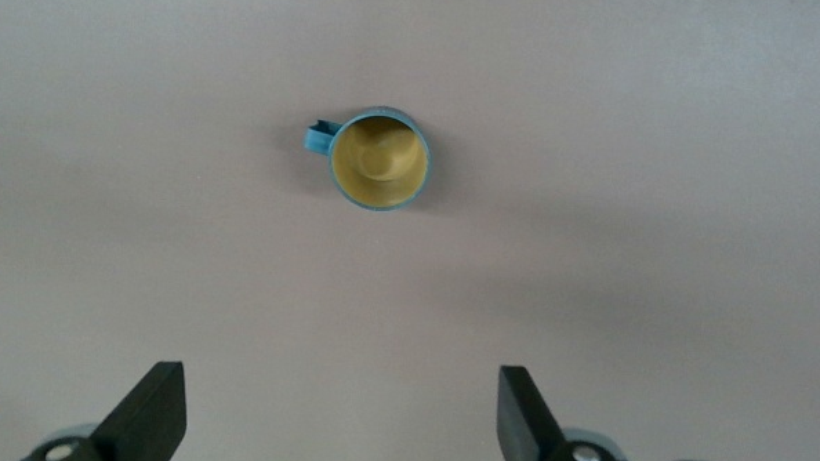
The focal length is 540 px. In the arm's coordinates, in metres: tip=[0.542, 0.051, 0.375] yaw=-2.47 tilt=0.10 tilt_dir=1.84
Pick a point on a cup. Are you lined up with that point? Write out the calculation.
Cup: pixel (380, 153)
Spot straight below the gripper: (381, 166)
Gap right in the picture ≈ -0.001 m
Gap up in the picture ≈ 0.012 m
Picture right, in the arm's axes = (cos(yaw), sin(yaw)) = (cos(-2.47), sin(-2.47)) = (-0.783, -0.622)
Picture up, in the arm's axes = (-sin(yaw), cos(yaw)) = (0.622, -0.783)
Move = gap right · picture right + gap up · picture up = -0.001 · (-0.783, -0.622) + 0.012 · (0.622, -0.783) = (0.008, -0.009) m
New position = tip + move = (0.542, 0.051) + (0.008, -0.009) = (0.550, 0.042) m
Distance to move = √(0.008² + (-0.009)²) = 0.012 m
Lined up (within 0.02 m)? 0.012 < 0.02, so yes
